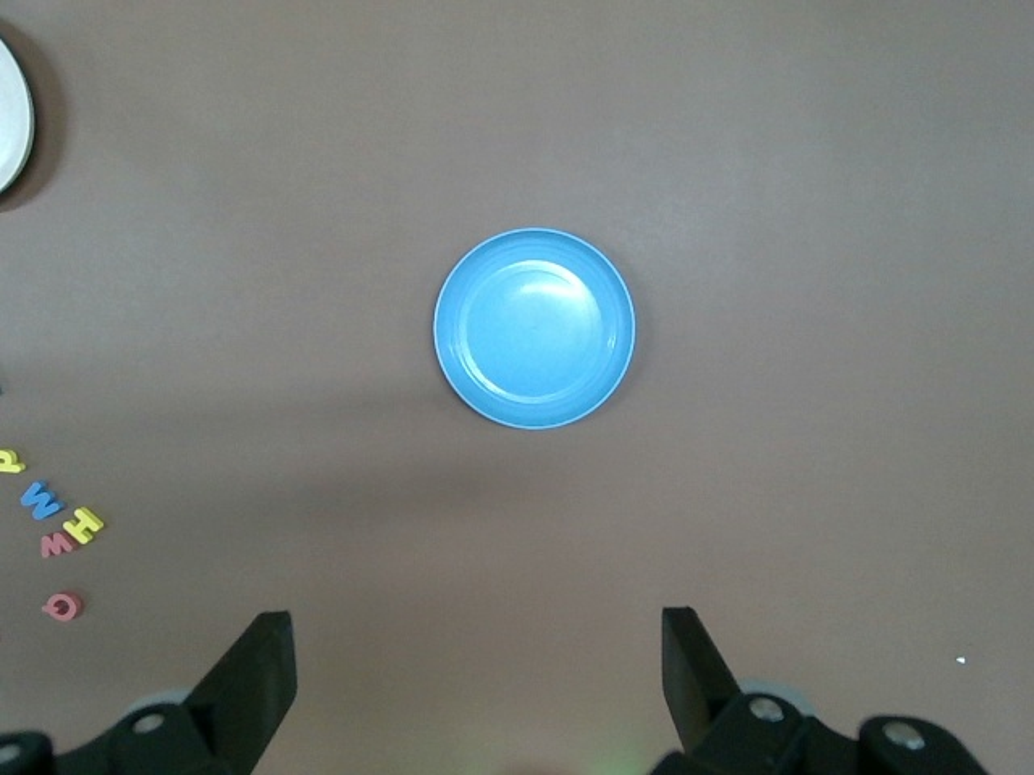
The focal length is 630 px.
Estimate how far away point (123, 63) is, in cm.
61.5
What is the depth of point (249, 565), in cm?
68.8
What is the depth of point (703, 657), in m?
0.12
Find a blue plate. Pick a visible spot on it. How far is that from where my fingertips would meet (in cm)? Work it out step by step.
Where the fingertips would meet: at (478, 617), depth ≈ 16.4 cm
Blue plate: at (533, 314), depth ≈ 62.8 cm
Forward = object depth - fingertip depth = 62.8 - 16.4 = 46.4 cm
Right of the fingertips ≈ 2.5 cm
Down from the fingertips ≈ -13.6 cm
Straight-line distance = √(forward² + right² + down²) = √(46.4² + 2.5² + (-13.6)²) = 48.4 cm
